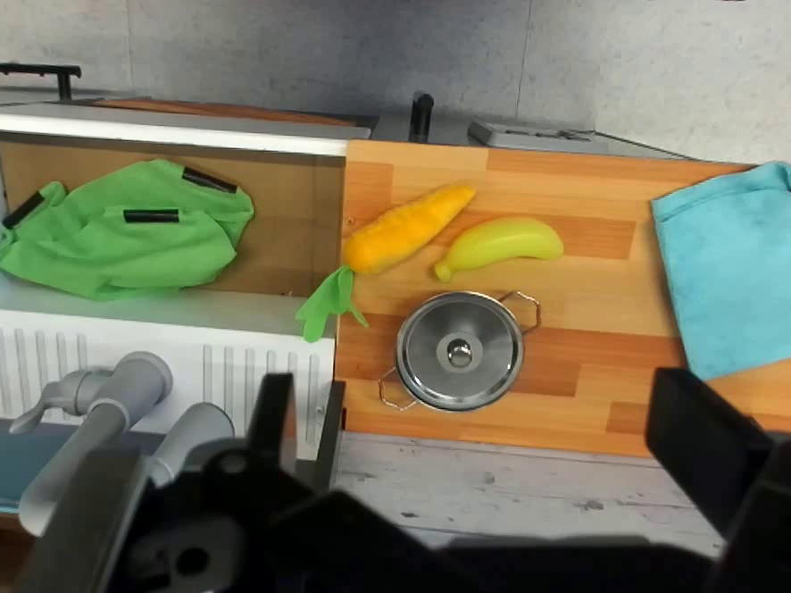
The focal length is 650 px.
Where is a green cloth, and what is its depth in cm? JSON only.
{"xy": [122, 231], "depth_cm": 59.5}
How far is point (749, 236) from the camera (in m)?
0.47
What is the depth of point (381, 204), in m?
0.51
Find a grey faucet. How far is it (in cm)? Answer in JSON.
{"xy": [144, 379], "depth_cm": 53.4}
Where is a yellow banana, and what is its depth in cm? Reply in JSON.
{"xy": [503, 246], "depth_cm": 48.9}
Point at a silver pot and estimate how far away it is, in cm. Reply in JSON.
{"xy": [460, 353], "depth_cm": 52.9}
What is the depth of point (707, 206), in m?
0.47
